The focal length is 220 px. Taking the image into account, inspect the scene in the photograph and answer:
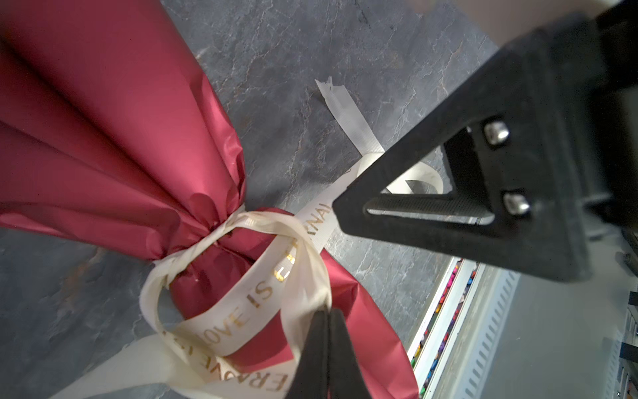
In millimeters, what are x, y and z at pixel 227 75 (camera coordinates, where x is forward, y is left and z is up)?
(172, 73, 87)

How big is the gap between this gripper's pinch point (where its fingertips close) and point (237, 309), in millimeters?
44

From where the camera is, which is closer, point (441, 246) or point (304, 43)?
point (441, 246)

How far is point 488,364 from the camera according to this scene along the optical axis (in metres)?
0.281

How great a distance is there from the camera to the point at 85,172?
0.087m

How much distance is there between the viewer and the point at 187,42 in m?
0.162

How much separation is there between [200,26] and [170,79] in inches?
4.11

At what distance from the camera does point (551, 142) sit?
0.197 feet

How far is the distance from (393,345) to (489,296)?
0.206 metres

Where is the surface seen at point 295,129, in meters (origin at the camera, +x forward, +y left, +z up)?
(0.193, 0.023, 0.053)

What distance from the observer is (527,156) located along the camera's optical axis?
64 millimetres

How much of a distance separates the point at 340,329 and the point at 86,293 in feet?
0.510

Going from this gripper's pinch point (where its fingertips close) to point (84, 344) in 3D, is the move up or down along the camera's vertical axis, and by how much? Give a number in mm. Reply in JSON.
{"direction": "down", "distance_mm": 30}

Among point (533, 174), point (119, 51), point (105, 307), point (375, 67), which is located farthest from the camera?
point (375, 67)

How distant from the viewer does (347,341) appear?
2.94 inches

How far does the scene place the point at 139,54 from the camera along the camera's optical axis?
0.088m

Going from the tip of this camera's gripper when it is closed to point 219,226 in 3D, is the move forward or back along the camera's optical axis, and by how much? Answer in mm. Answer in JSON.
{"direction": "forward", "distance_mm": 23}

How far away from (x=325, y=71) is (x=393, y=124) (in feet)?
0.287

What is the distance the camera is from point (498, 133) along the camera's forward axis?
0.068 meters

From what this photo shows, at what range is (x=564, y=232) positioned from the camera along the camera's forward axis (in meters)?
0.063

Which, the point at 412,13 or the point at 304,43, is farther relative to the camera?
the point at 412,13

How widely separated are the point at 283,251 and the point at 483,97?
0.325 feet

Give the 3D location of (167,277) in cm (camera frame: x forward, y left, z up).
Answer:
(11.2, 7.8, -3.8)

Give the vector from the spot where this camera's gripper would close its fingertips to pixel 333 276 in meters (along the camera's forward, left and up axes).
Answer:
(0.041, -0.007, 0.006)

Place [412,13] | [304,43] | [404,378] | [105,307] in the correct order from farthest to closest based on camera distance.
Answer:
[412,13], [304,43], [404,378], [105,307]

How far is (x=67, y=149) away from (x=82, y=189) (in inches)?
0.57

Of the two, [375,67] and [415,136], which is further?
[375,67]
